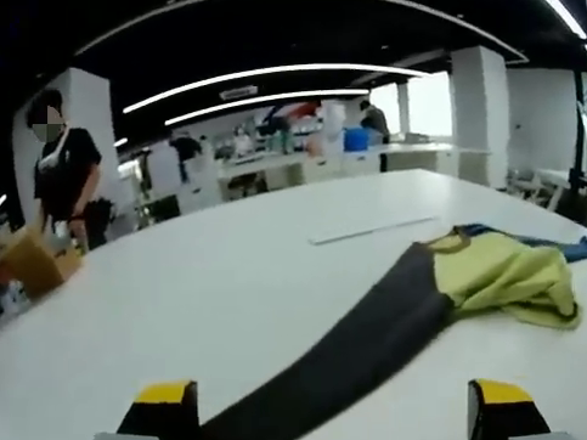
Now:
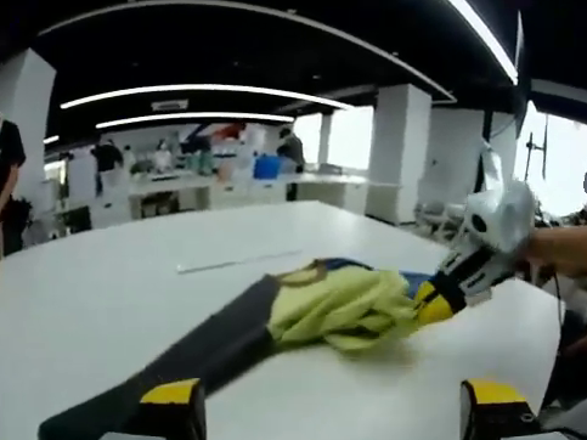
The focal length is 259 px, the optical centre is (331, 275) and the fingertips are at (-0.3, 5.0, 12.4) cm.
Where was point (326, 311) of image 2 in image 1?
[512, 279]
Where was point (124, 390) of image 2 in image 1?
[289, 377]
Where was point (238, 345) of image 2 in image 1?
[424, 314]
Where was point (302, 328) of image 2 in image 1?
[486, 297]
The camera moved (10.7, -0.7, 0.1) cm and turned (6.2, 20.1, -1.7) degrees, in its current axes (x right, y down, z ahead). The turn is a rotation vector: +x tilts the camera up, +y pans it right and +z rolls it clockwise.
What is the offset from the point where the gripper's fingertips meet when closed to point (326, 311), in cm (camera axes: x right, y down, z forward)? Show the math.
Same point in image 1: (512, 279)
Lens distortion: too large to triangulate
Estimated depth ≈ 31.9 cm
Right of the camera = (x − centre x) × depth ÷ focal length = (326 − 331) × 31.9 ÷ 259 = -0.6 cm
Down from the camera = (y − centre y) × depth ÷ focal length = (311 − 275) × 31.9 ÷ 259 = 4.4 cm
Offset = (right, down, depth) − fingertips = (-0.6, 4.4, 31.9) − (-0.3, 5.0, 12.4) = (-0.3, -0.6, 19.5) cm
Between the fingers? no
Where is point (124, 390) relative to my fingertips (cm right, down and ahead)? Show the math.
Same point in image 1: (289, 377)
Lens distortion: too large to triangulate
Estimated depth ≈ 18.6 cm
Right of the camera ≈ -21.9 cm
Down from the camera ≈ 12.2 cm
Offset = (right, down, depth) − fingertips = (-21.9, 12.2, 18.6) − (-0.3, 5.0, 12.4) = (-21.6, 7.2, 6.2) cm
Between the fingers? no
